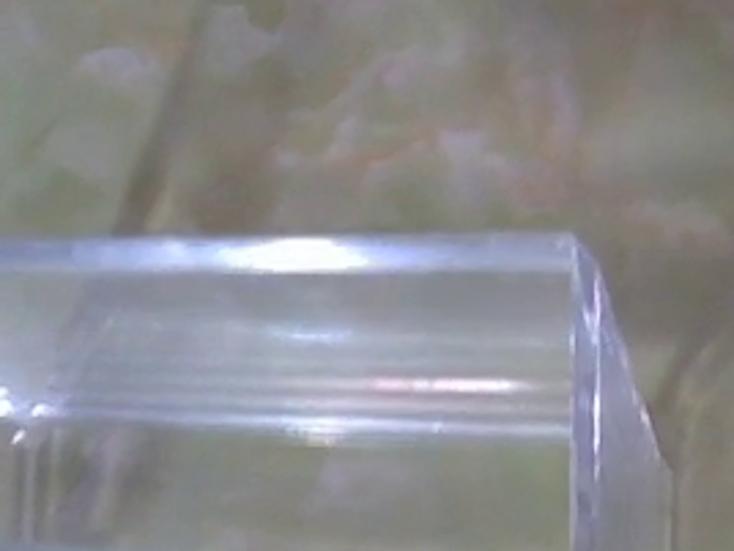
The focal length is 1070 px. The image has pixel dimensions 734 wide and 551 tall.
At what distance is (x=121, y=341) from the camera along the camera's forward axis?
0.182 metres

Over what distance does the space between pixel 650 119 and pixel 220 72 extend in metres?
0.070

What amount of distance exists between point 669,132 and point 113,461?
10.3 centimetres

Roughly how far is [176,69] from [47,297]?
43mm

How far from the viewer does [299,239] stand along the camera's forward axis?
0.559ft

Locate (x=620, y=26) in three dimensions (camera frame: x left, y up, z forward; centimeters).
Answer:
(-3.8, 3.7, 15.7)

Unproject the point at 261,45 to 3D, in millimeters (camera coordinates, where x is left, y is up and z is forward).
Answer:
(16, 36, 179)

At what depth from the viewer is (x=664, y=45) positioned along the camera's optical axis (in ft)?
0.507

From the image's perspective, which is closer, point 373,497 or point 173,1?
point 373,497

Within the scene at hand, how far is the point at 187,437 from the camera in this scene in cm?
17.6

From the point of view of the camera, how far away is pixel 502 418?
157 mm

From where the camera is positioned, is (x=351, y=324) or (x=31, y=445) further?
(x=31, y=445)

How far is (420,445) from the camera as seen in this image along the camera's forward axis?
162mm

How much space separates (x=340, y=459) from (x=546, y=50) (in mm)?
70

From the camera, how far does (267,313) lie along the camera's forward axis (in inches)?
6.76

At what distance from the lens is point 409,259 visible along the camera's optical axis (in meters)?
0.161

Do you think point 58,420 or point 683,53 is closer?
point 683,53

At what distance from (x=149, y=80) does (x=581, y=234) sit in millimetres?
77

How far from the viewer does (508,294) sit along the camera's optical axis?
15.7cm

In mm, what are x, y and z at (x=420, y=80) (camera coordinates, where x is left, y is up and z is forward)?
(-9, 30, 168)

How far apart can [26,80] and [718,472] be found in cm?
13.2
